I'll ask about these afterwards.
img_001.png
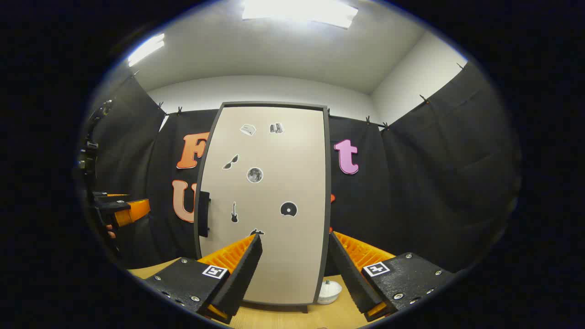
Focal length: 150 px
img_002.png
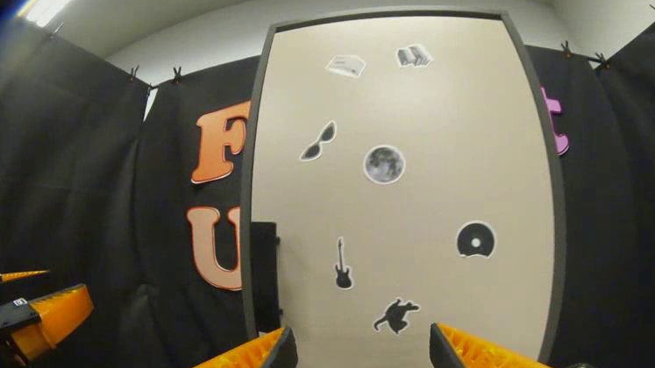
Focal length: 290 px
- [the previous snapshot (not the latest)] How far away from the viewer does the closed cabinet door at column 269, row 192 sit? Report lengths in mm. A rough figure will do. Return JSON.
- {"answer_mm": 363}
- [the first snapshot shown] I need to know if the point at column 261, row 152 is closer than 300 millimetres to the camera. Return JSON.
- {"answer": false}
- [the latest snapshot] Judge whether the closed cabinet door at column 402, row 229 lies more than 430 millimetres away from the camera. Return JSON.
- {"answer": false}
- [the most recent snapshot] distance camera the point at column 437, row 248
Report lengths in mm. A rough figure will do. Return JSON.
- {"answer_mm": 259}
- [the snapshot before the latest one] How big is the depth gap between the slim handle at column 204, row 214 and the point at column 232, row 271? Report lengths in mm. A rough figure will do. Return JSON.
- {"answer_mm": 270}
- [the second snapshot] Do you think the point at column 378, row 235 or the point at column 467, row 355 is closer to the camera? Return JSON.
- {"answer": "point at column 467, row 355"}
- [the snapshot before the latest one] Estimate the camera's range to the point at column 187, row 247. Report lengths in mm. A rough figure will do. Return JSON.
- {"answer_mm": 610}
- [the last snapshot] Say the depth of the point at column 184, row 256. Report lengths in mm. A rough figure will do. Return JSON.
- {"answer_mm": 792}
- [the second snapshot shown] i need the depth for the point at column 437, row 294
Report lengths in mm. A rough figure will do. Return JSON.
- {"answer_mm": 248}
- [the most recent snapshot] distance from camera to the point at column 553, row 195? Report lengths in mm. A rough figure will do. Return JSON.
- {"answer_mm": 226}
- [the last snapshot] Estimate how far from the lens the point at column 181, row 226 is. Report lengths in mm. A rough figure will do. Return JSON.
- {"answer_mm": 818}
